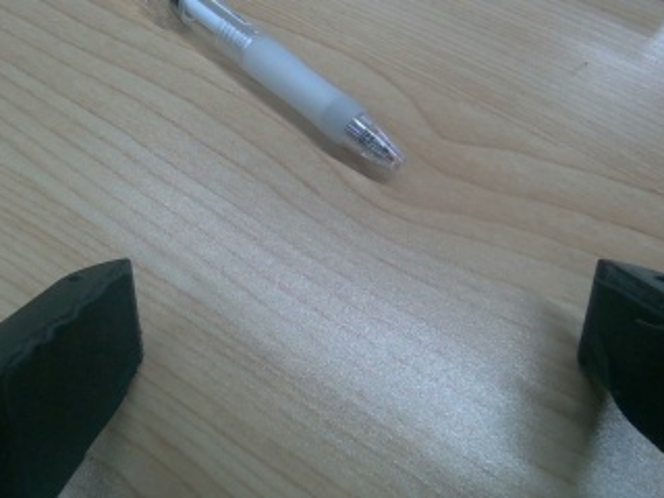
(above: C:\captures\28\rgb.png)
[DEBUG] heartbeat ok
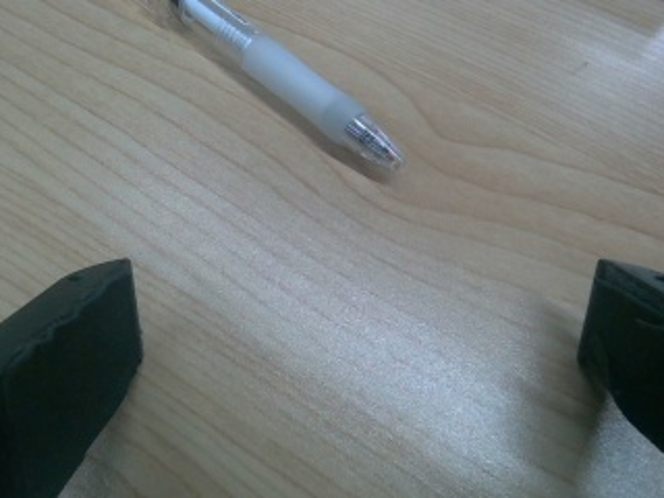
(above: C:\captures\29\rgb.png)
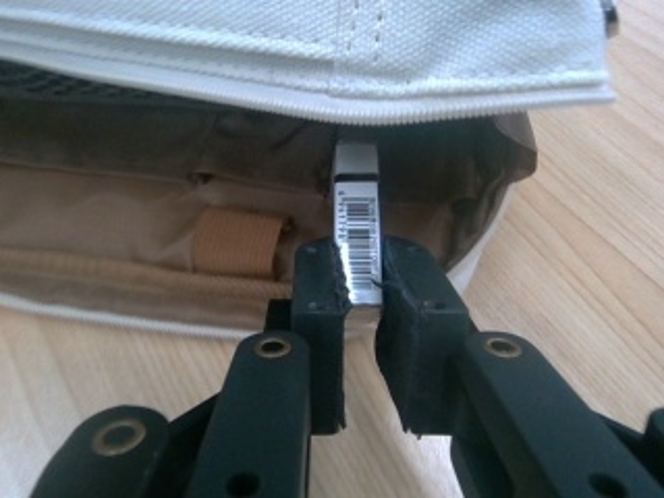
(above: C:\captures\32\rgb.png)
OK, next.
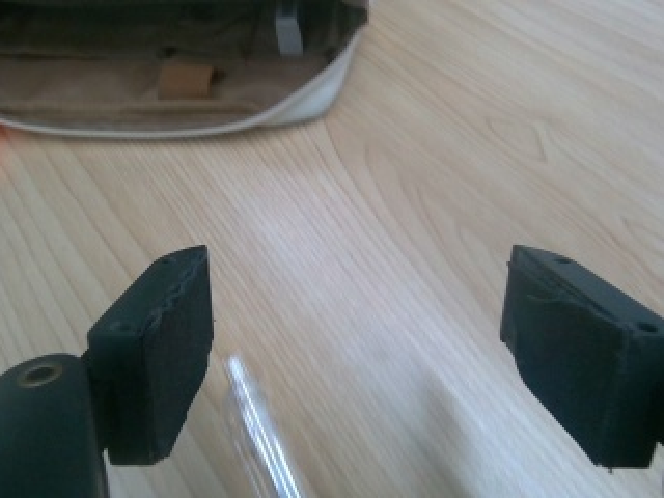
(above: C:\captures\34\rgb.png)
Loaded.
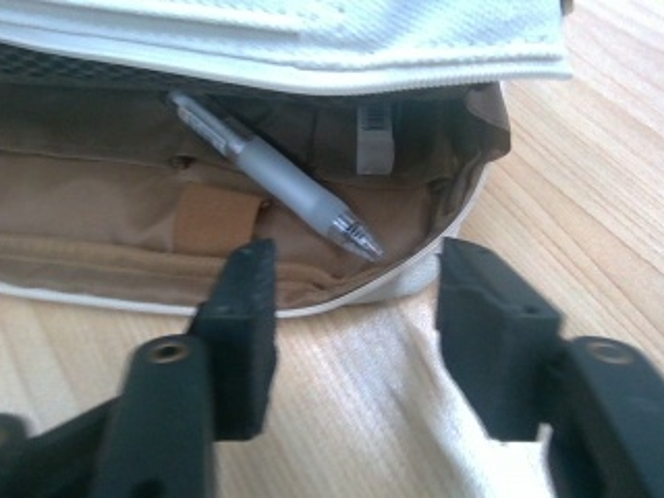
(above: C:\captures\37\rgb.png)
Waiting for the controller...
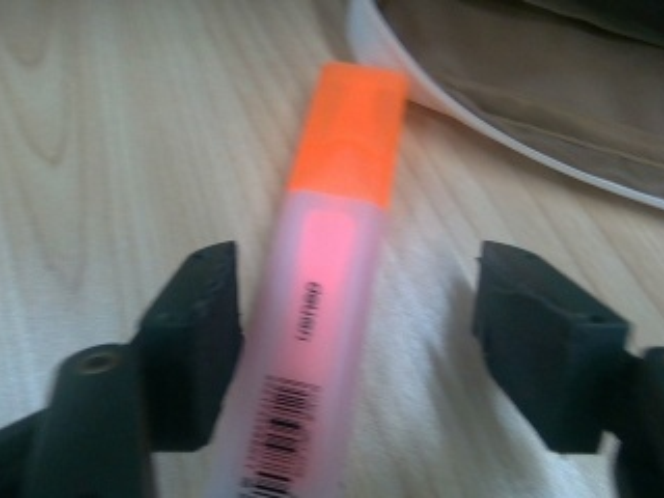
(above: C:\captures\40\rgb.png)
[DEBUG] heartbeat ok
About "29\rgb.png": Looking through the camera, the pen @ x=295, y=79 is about 12 centimetres away.
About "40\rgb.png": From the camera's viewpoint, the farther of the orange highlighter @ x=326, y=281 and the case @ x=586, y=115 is the case.
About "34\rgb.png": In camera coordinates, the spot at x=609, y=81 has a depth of 21 centimetres.
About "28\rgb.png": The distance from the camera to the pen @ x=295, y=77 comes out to 12 centimetres.
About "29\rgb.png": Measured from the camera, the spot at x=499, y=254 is 11 centimetres away.
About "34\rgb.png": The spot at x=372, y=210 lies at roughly 18 centimetres from the camera.
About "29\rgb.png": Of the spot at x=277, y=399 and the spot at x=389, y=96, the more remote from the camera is the spot at x=389, y=96.
